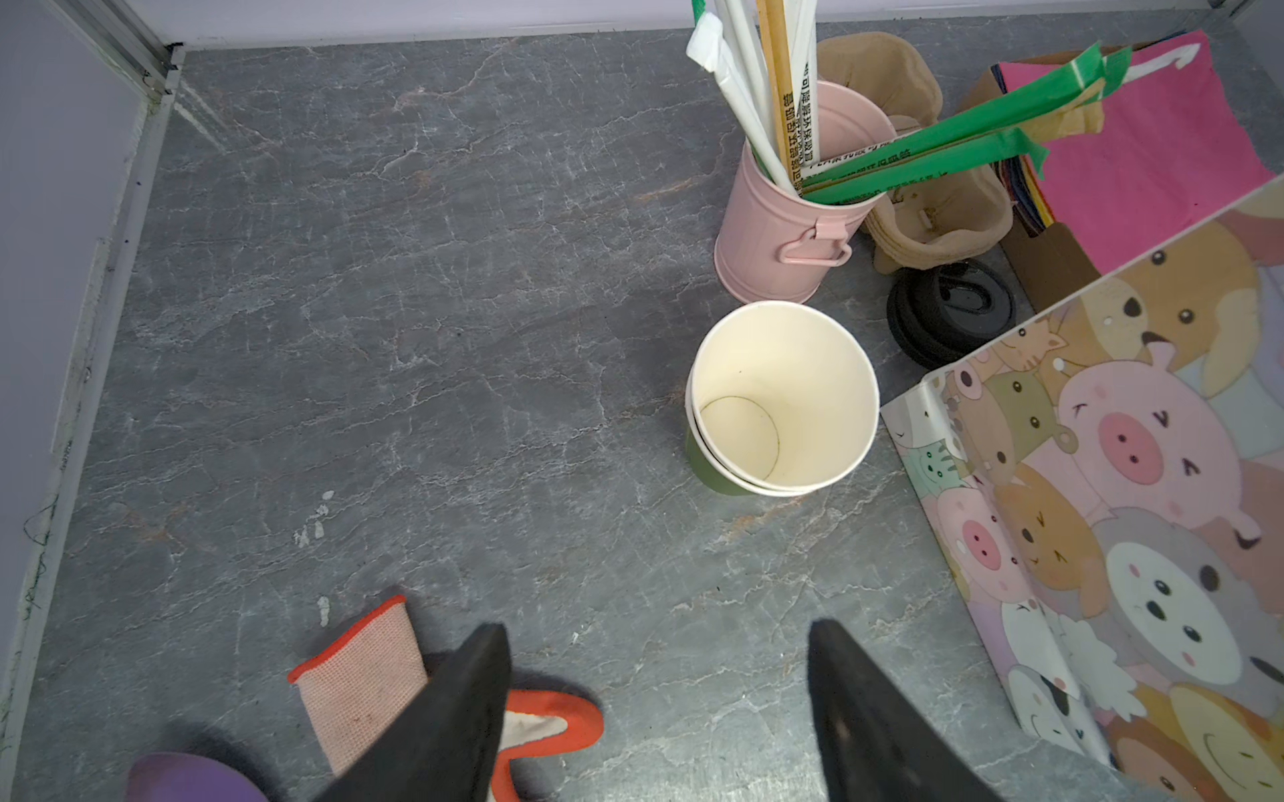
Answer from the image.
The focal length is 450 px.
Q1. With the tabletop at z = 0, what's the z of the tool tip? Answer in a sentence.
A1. The tips are 8.5 inches up.

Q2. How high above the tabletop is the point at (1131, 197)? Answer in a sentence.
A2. It's 2.0 inches up.

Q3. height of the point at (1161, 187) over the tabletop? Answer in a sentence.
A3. Its height is 2.0 inches.

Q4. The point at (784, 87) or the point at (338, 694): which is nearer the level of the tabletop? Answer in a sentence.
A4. It's the point at (338, 694).

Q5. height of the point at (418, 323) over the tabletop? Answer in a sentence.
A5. Its height is 0.0 inches.

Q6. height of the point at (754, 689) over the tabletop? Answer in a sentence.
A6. Its height is 0.0 inches.

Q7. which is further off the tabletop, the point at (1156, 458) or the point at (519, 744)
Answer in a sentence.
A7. It's the point at (1156, 458).

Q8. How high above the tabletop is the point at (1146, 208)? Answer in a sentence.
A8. It's 2.1 inches up.

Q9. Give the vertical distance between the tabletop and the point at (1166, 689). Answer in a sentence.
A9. Its height is 4.6 inches.

